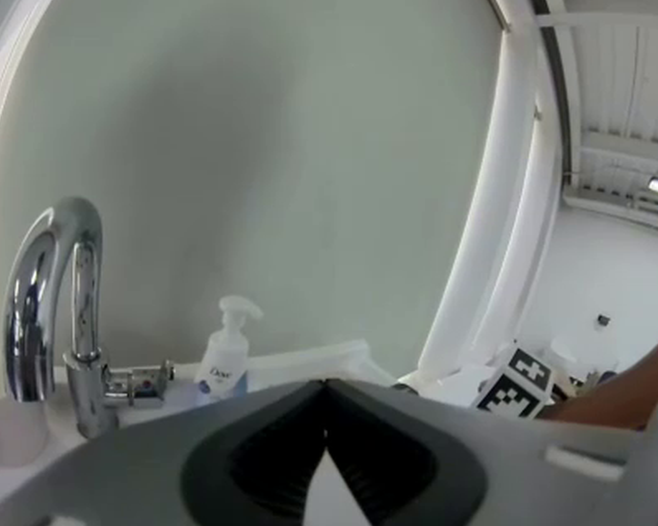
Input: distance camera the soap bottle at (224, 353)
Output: 24.3 centimetres
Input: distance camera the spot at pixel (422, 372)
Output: 120.4 centimetres
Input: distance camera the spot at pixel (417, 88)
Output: 65.8 centimetres
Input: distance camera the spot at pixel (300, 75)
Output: 42.8 centimetres
